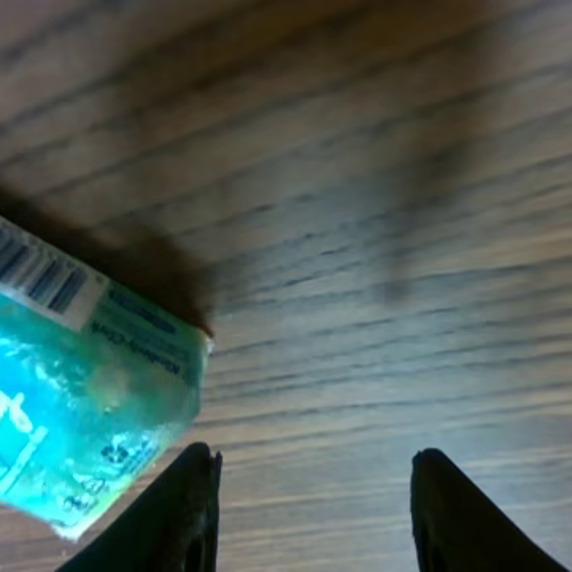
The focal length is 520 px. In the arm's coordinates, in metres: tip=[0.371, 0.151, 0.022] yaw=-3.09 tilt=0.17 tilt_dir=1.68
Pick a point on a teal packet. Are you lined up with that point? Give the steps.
Teal packet: at (13, 374)
Going straight down, the gripper lands at: (327, 362)
Error right in the picture: about -0.051 m
Error up in the picture: about 0.023 m (measured in the arm's xy plane; from this camera angle, the point appears below the landing spot)
Picture right, in the arm's axes = (cos(yaw), sin(yaw)) = (cos(-3.09), sin(-3.09)) = (-0.999, -0.052)
Picture up, in the arm's axes = (-sin(yaw), cos(yaw)) = (0.052, -0.999)
Move = error right * picture right + error up * picture up = -0.051 * (-0.999, -0.052) + 0.023 * (0.052, -0.999) = (0.052, -0.020) m
Goal = tip + move = (0.371, 0.151) + (0.052, -0.020) = (0.423, 0.131) m
Length of the move = sqrt(0.052^2 + (-0.020)^2) = 0.056 m
Lined up (within 0.02 m)? 0.056 >= 0.02, so no
